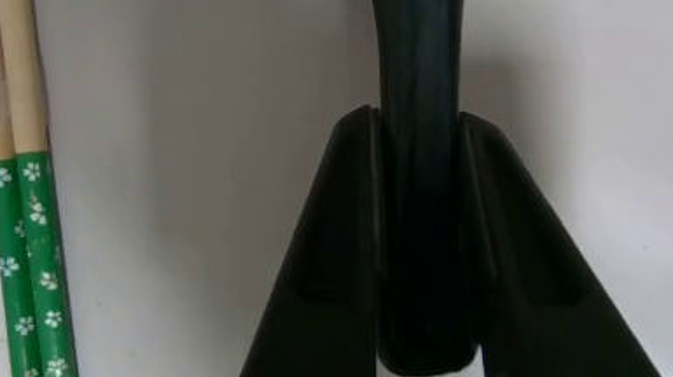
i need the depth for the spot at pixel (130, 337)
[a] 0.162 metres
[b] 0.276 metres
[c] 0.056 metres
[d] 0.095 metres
a
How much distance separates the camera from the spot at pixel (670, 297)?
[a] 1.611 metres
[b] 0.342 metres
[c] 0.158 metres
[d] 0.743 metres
c
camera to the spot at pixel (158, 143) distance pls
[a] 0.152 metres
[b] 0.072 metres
a
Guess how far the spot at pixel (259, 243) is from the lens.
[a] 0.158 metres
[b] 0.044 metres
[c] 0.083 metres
a
